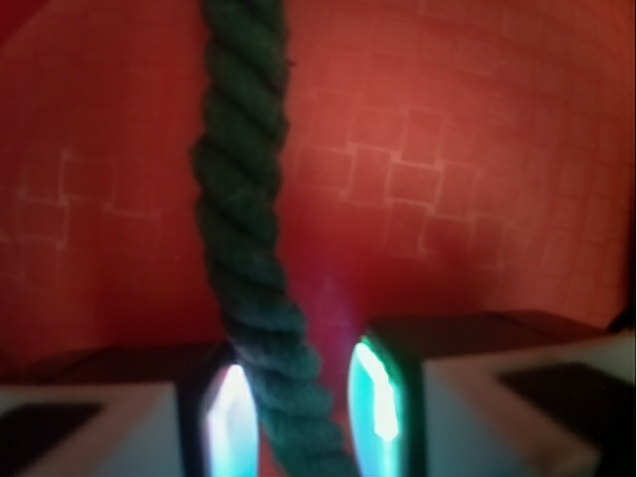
Looking at this photo, what's the depth of the spot at (150, 304)?
a. 0.057 metres b. 0.257 metres c. 0.027 metres d. 0.120 metres

a.

Depth of the spot at (189, 104) from the viewer?
a. 0.180 metres b. 0.052 metres c. 0.028 metres d. 0.096 metres

b.

How long would a straight line from the spot at (150, 304) to the spot at (189, 104) be?
a. 0.034 metres b. 0.019 metres

a.

